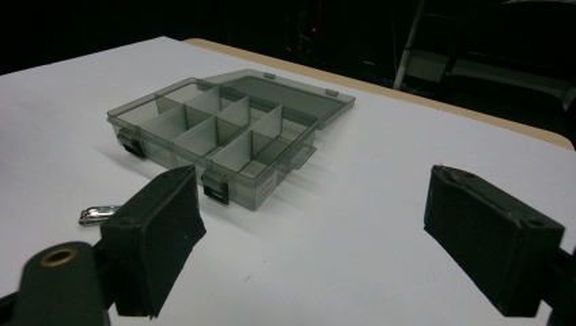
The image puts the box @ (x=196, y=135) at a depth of 30.8 cm.
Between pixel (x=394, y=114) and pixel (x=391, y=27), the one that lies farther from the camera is pixel (x=391, y=27).
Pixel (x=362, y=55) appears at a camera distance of 194.6 cm.
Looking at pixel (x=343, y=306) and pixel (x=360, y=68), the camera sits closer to pixel (x=343, y=306).
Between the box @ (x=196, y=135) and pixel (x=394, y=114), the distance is 28.9 cm.
